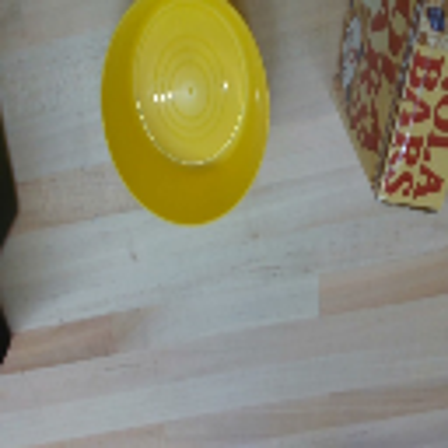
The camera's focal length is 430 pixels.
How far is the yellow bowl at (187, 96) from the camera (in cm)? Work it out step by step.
Physical span ~ 12.1 cm
Edges: (103, 112), (267, 112)
Span in the image = 267 - 103 = 164 px
Depth = focal length * physical span / span in the image = 430 * 12.1 / 164 = 31.7 cm
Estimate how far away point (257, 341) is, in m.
0.418
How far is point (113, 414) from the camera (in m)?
0.452
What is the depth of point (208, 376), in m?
0.434
